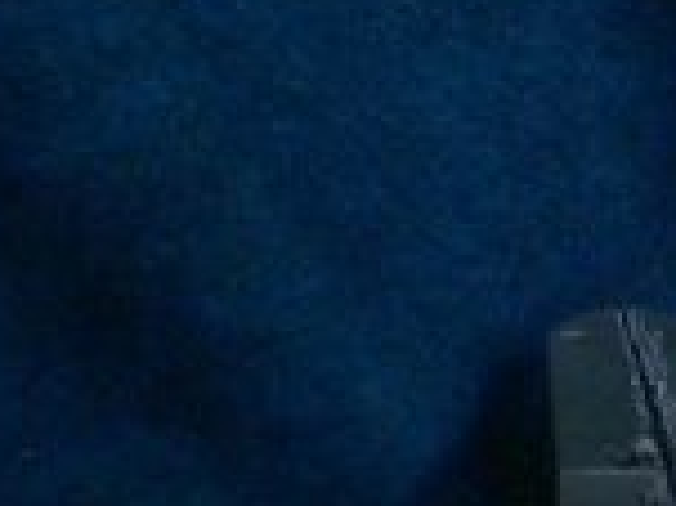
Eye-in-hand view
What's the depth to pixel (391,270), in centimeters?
Around 9.7 cm.
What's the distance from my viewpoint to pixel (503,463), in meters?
It's about 0.093 m away.
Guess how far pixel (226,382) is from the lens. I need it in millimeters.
I'd estimate 93 mm.
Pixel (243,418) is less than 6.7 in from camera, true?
Yes
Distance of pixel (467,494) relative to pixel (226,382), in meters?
Straight line: 0.025 m.
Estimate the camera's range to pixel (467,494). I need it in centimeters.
Pixel (467,494) sits about 9.2 cm away.
